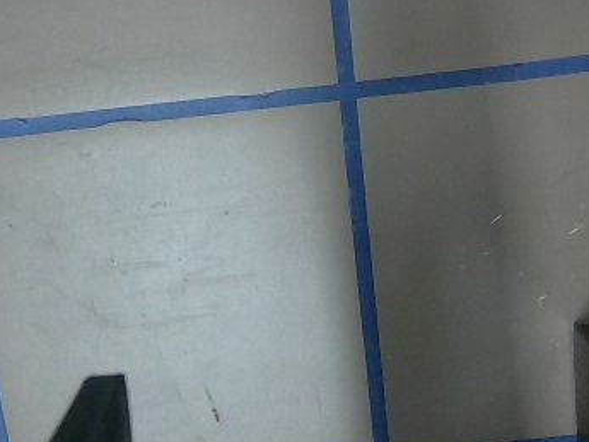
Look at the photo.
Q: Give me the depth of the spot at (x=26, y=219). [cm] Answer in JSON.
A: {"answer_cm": 47.1}
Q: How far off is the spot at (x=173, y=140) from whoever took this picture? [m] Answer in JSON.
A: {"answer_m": 0.461}
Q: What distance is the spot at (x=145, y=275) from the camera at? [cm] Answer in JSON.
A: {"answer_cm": 47.7}
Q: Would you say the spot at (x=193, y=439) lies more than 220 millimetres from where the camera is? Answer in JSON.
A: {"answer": true}
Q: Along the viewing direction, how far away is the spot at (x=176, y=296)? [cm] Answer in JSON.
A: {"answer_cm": 47.9}
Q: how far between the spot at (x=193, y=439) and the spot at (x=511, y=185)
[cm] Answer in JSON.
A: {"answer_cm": 24.9}
